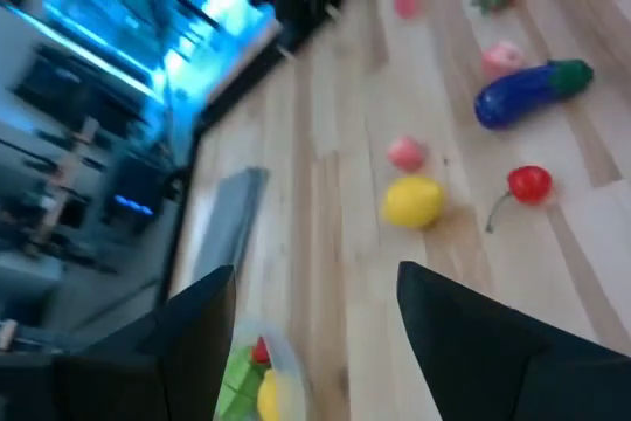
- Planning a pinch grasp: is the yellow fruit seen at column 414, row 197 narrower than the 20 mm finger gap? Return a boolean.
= False
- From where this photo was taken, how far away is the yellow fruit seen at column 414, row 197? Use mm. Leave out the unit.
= 300
